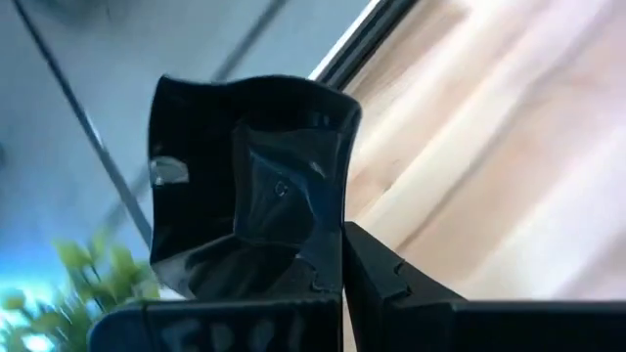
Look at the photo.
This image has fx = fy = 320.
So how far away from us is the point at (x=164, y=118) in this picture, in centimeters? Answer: Its depth is about 13.0 centimeters.
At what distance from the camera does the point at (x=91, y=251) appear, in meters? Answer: 0.237 meters, roughly.
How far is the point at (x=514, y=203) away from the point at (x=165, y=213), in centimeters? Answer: Somewhere around 22.2 centimeters.
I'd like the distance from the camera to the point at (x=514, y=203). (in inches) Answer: It's about 8.7 inches away.
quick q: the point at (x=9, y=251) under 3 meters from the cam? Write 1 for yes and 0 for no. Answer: 1
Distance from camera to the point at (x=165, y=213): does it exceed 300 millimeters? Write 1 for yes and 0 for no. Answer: 0
